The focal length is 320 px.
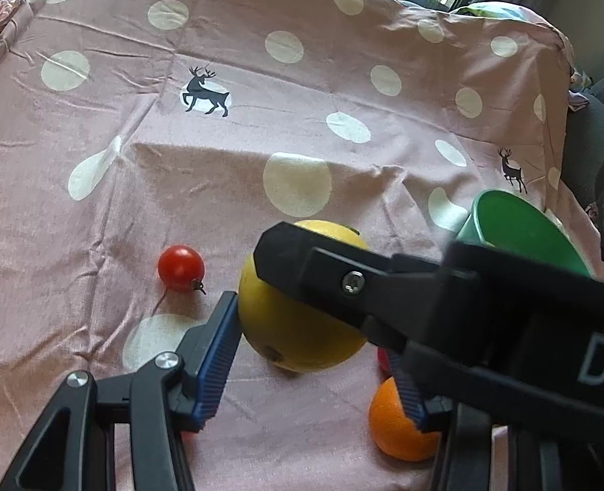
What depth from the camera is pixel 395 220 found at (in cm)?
29.6

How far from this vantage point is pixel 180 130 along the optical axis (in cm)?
28.6

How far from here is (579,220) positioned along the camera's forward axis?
52.8 centimetres

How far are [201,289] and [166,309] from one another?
0.029 m

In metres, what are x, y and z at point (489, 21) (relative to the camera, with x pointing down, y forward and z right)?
(-0.528, 0.525, 0.449)

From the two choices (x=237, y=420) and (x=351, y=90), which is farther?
(x=351, y=90)

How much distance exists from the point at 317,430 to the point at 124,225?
7.39 inches

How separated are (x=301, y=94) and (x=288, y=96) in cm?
2.6

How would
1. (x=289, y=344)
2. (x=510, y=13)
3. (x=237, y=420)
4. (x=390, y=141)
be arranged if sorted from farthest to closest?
(x=510, y=13), (x=390, y=141), (x=237, y=420), (x=289, y=344)

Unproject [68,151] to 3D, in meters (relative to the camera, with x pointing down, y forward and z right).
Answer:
(-0.085, 0.241, -0.230)

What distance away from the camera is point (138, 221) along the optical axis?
21.5cm

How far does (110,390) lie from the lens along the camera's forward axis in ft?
0.221

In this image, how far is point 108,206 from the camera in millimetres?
197

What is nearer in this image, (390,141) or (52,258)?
(52,258)

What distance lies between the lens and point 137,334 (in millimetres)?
175

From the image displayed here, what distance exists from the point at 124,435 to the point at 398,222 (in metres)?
0.279

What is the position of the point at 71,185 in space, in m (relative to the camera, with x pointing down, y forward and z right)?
(-0.048, 0.224, -0.204)

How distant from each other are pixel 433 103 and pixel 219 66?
1.342 ft

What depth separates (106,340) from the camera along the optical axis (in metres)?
0.154

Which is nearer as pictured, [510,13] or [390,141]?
[390,141]

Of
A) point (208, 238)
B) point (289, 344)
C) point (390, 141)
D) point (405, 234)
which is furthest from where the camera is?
point (390, 141)

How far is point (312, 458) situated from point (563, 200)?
0.770 meters

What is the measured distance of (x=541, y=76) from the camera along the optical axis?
1.624ft
